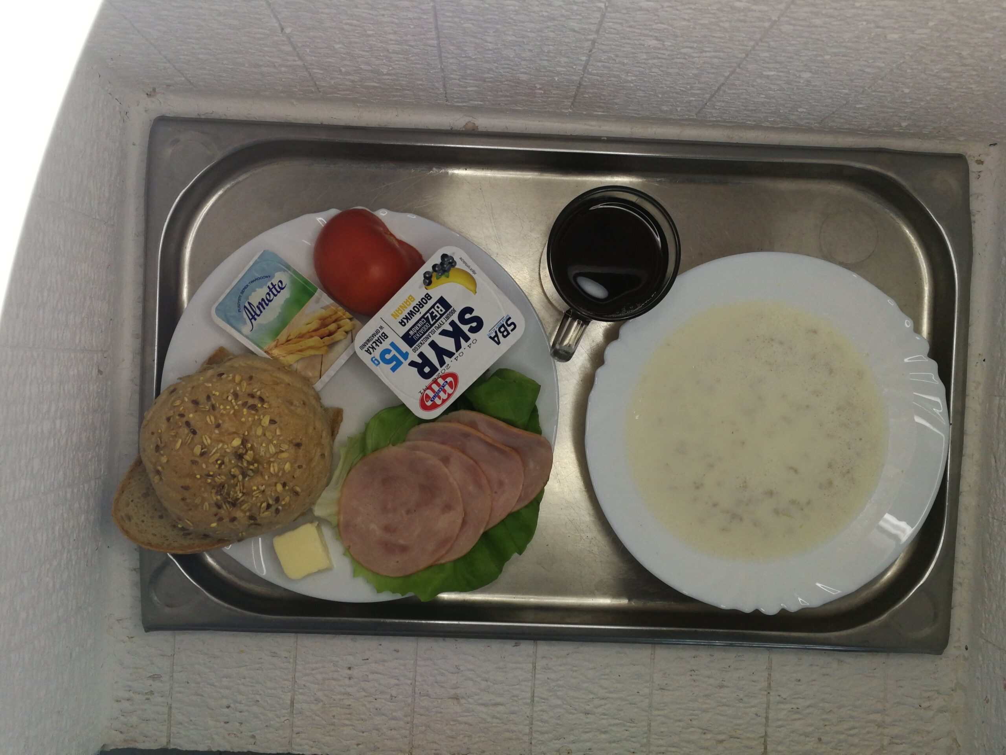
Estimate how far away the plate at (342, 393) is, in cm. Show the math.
Edge pixels: (162, 388), (558, 388)
True span ≈ 25.7 cm
Span in pixels = 558 - 162 = 396 px
Focal length ≈ 780 px
Depth = focal length · true span / span in pixels = 780 · 25.7 / 396 = 50.6 cm
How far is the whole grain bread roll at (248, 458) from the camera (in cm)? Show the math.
Edge pixels: (139, 447), (333, 447)
True span ≈ 11.4 cm
Span in pixels = 333 - 139 = 194 px
Depth = focal length · true span / span in pixels = 780 · 11.4 / 194 = 45.8 cm
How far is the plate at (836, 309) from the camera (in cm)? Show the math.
Edge pixels: (585, 431), (950, 431)
True span ≈ 23.9 cm
Span in pixels = 950 - 585 = 365 px
Depth = focal length · true span / span in pixels = 780 · 23.9 / 365 = 51.1 cm
